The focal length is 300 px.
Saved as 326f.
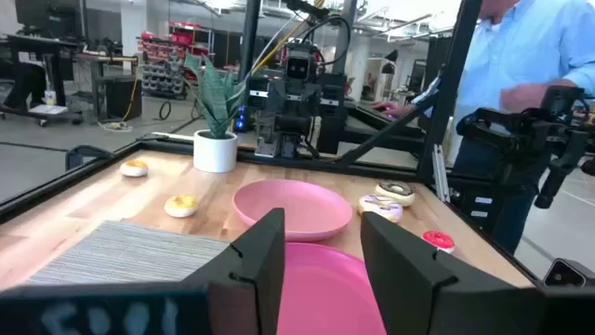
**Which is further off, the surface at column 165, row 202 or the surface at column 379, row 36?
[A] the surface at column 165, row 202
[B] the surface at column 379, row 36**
B

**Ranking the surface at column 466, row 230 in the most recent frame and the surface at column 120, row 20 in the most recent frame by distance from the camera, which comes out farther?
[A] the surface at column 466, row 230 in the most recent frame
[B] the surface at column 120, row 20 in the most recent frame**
B

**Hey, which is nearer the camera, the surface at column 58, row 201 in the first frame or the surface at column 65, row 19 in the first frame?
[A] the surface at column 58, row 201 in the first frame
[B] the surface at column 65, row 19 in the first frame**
A

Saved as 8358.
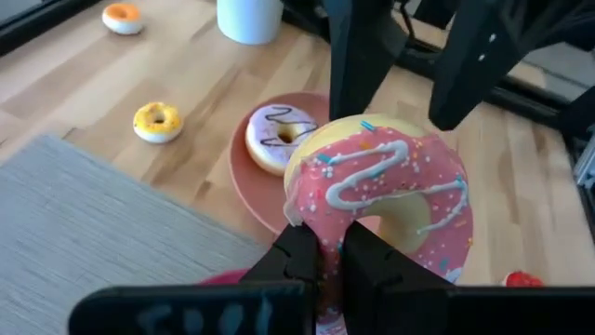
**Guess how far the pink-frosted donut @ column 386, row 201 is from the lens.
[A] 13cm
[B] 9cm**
B

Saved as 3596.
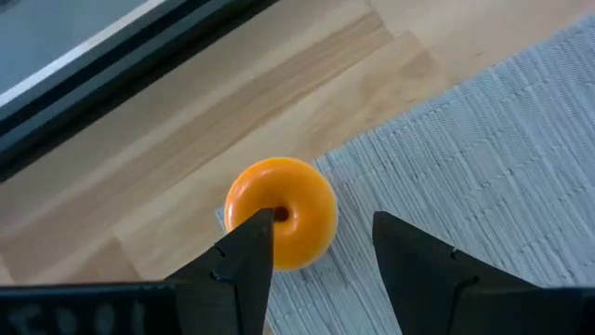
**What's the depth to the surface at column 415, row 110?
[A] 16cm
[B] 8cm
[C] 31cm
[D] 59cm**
A

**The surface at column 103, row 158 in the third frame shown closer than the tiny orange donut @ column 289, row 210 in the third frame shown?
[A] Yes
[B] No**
B

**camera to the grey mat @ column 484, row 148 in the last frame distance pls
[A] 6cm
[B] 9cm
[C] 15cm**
C

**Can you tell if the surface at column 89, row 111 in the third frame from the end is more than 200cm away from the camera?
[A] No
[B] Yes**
B

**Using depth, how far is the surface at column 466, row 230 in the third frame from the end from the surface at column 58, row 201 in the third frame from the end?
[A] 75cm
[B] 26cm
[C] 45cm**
A

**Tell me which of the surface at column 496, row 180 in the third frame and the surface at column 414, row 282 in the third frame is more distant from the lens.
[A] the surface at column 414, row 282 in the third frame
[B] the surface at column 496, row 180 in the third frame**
B

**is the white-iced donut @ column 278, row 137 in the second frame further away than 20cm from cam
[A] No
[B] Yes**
B

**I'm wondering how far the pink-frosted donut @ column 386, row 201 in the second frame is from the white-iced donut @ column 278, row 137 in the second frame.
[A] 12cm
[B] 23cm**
B

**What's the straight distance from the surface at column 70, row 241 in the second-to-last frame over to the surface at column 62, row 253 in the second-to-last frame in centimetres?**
1cm

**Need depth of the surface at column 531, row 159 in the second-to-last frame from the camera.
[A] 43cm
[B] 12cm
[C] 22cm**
A

